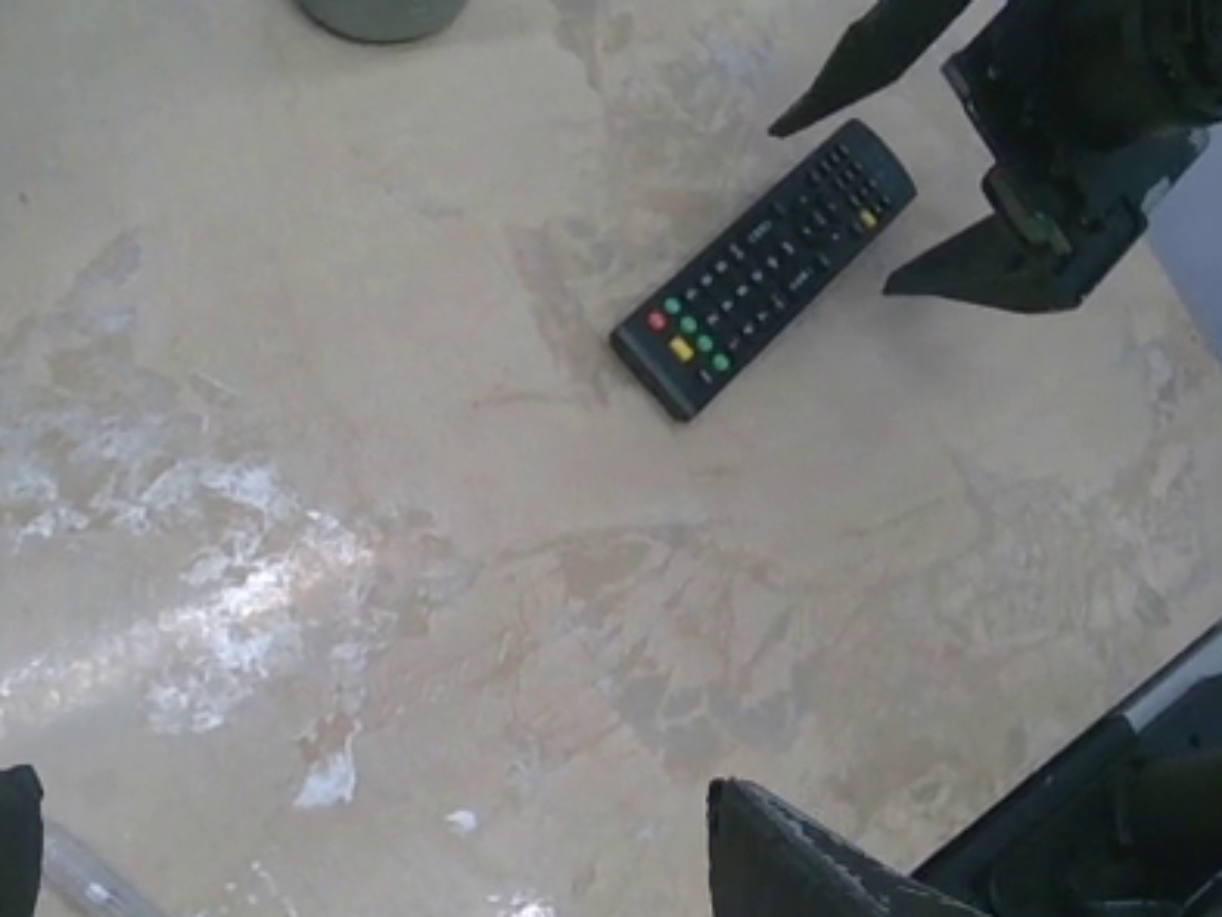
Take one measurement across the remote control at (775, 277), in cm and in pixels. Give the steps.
Actual size ≈ 4.4 cm
Edge pixels: (731, 228), (802, 306)
Size in pixels = sqrt((802 - 731)^2 + (306 - 228)^2) = 105 px
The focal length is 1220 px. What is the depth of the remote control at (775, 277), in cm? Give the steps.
Depth = focal length * actual size / size in pixels = 1220 * 4.4 / 105 = 51.1 cm
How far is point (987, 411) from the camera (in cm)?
56.1
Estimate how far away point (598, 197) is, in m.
0.50
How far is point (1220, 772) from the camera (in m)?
0.46
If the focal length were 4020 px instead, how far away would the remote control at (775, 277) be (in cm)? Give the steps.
Depth = focal length * actual size / size in pixels = 4020 * 4.4 / 105 = 168.5 cm
